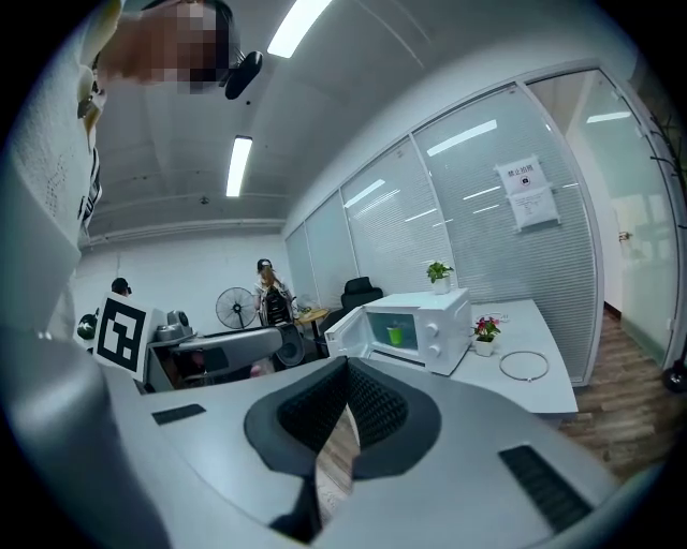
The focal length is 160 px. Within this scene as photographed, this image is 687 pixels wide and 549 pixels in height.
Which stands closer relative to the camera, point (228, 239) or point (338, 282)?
point (338, 282)

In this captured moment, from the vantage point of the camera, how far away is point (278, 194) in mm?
3070

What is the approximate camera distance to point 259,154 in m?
2.468

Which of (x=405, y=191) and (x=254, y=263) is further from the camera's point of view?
(x=254, y=263)

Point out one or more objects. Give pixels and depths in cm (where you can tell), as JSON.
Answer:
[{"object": "white microwave", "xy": [444, 321], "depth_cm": 47.2}, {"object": "wire ring", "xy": [523, 367]}, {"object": "green cup", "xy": [394, 335], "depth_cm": 73.9}]

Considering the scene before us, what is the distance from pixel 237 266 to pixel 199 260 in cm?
91.3

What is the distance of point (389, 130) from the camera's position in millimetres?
1414

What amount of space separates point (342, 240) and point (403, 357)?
72.14 inches

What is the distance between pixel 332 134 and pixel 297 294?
3.281 metres

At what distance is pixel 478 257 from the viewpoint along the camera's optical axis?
107.8 centimetres

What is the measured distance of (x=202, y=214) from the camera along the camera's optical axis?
2.857m

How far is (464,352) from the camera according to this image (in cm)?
56.0

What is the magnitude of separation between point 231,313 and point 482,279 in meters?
4.012

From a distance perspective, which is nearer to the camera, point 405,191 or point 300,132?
point 405,191

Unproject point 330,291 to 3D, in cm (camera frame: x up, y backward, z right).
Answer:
(-28.7, -270.7, -27.1)

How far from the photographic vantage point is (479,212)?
101.0 cm

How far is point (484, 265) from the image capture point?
3.431 ft

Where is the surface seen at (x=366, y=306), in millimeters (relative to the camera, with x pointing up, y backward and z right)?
(-167, -831, 106)
